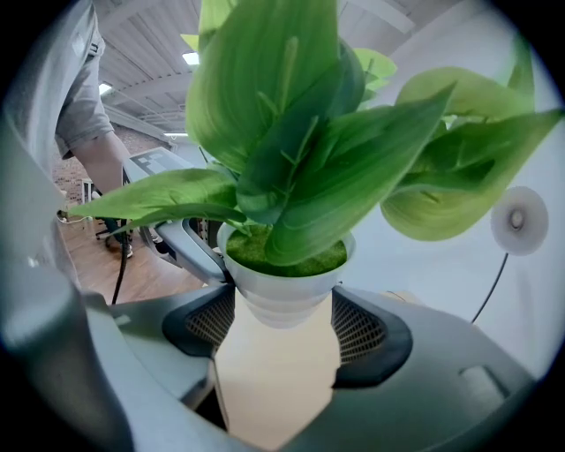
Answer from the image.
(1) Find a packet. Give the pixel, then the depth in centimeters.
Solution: Not in the image
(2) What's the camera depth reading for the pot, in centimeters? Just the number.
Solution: 6.6
